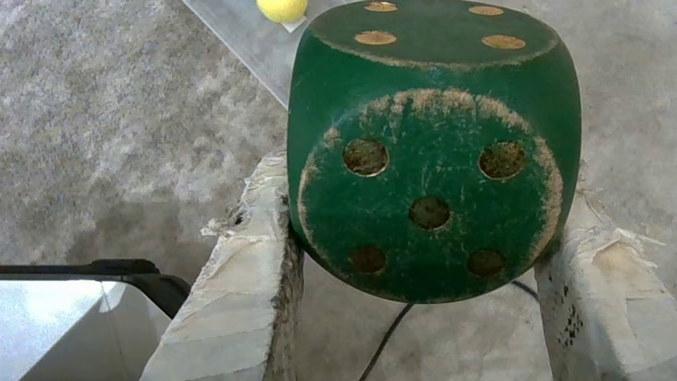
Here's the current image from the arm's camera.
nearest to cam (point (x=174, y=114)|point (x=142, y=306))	point (x=142, y=306)
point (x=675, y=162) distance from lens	60.6 cm
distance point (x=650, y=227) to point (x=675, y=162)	9.3 cm
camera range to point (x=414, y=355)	61.3 cm
